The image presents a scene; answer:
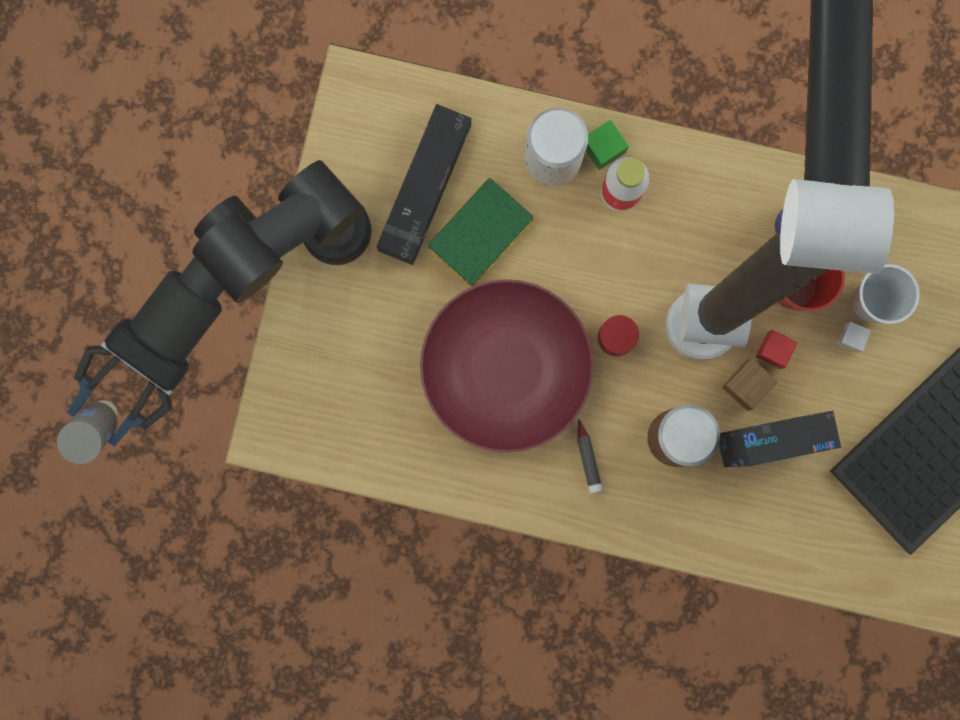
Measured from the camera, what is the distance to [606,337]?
181.8 centimetres

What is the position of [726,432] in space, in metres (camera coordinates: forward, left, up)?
(1.778, -0.271, -0.080)

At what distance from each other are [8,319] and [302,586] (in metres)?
0.684

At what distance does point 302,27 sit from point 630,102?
586 millimetres

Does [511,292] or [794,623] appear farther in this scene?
[794,623]

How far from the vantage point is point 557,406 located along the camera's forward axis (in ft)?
6.022

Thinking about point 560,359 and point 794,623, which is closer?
point 560,359

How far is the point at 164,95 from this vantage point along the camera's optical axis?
2813 millimetres

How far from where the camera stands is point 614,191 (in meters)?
1.779

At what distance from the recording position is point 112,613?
9.018ft

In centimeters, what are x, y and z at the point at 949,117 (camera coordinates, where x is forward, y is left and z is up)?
(281.2, -81.6, 42.1)

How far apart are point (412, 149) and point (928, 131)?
1279 mm

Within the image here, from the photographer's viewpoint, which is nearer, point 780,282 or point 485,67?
point 780,282

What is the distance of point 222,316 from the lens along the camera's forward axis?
2.785 m

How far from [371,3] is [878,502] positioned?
1420 mm

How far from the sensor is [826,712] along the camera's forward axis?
2739 mm

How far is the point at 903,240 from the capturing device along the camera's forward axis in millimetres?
1867

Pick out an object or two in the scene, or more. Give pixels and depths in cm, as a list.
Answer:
- bottle (624, 184): 174.9 cm
- cylinder (618, 335): 181.8 cm
